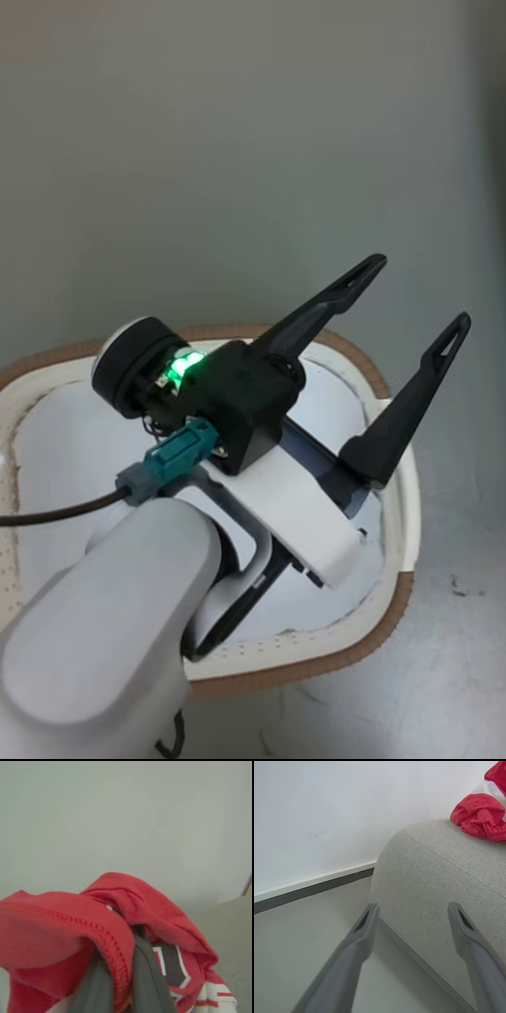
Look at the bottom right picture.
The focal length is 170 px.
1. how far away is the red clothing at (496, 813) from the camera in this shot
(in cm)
Close to 30.5 centimetres.
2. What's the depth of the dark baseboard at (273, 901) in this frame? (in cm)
54.5 centimetres or so.
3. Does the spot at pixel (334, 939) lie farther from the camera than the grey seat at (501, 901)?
yes
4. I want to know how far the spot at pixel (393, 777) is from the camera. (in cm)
I'd say 55.6 centimetres.
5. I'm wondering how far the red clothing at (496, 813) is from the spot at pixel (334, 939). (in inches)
Around 20.0 inches.
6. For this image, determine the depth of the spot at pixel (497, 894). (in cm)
Roughly 25.2 centimetres from the viewpoint.
